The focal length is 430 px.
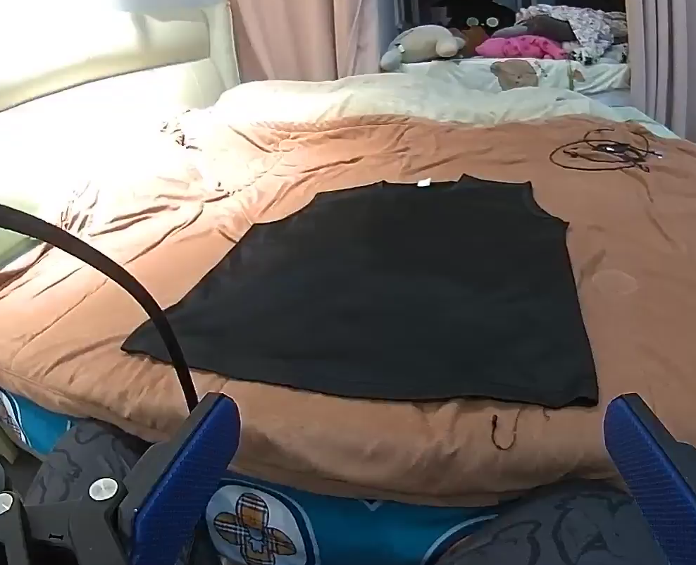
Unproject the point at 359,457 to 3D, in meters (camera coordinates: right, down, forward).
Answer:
(0.004, 0.092, 0.222)

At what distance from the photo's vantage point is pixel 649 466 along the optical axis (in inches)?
2.72

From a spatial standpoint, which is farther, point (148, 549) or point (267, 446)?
point (267, 446)

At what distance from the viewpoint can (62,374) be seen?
29.6 centimetres

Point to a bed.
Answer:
(674, 359)

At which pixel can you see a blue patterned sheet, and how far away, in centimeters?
(358, 537), 25.2 centimeters

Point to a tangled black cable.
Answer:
(604, 149)

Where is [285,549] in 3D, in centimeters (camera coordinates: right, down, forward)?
(-5.3, 19.1, 27.7)

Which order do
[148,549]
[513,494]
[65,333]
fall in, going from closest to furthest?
[148,549], [513,494], [65,333]

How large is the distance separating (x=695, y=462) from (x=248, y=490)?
27.5 centimetres

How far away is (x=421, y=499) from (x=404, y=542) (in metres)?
0.047

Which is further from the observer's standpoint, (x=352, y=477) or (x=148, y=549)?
(x=352, y=477)

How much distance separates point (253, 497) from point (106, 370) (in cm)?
14.0

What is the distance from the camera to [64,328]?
0.344m

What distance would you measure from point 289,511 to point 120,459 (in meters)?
0.120

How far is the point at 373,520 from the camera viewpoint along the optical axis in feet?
0.809

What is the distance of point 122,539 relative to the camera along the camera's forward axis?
5.9cm

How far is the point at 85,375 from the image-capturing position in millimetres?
290

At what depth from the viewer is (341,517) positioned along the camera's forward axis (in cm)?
25.4

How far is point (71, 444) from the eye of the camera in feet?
0.847

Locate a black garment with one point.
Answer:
(401, 292)
